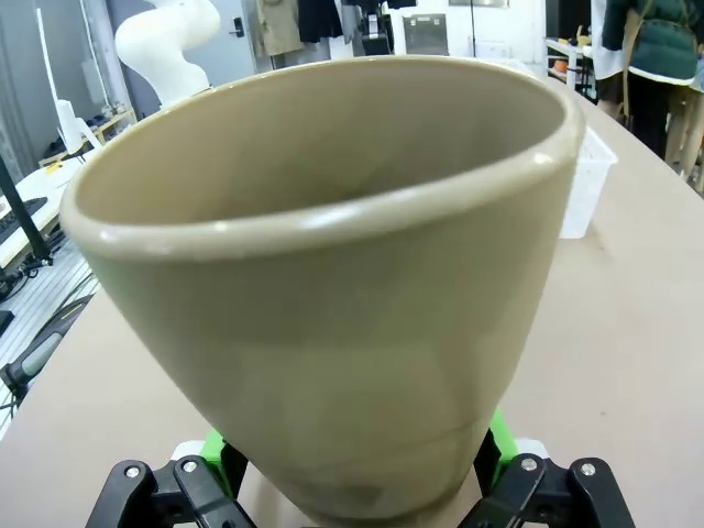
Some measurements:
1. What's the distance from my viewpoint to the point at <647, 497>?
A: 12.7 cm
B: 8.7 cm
A
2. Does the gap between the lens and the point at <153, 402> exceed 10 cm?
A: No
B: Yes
B
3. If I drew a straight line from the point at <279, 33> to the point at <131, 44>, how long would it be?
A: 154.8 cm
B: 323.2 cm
B
